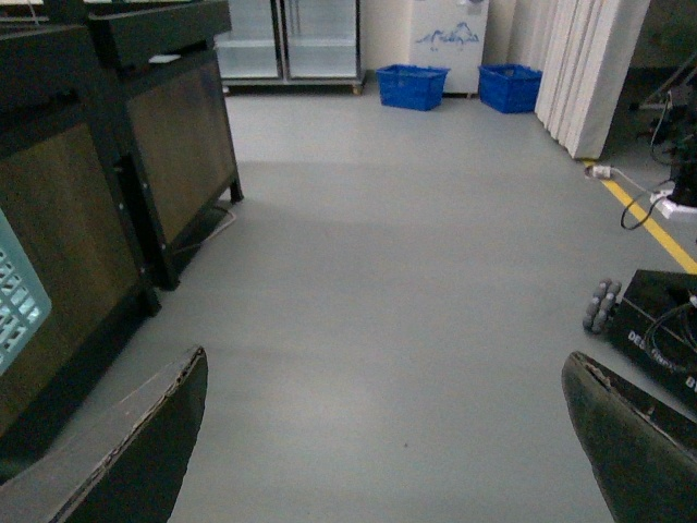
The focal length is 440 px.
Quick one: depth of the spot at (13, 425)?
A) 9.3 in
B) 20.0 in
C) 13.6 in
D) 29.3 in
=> D)
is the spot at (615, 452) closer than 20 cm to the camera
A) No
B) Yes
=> B)
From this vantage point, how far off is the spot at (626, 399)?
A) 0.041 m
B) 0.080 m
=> B)
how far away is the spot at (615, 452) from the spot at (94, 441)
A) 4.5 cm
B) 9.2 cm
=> B)
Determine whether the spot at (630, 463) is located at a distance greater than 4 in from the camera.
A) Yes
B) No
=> B)
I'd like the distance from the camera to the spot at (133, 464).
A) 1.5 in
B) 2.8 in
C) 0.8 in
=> B)
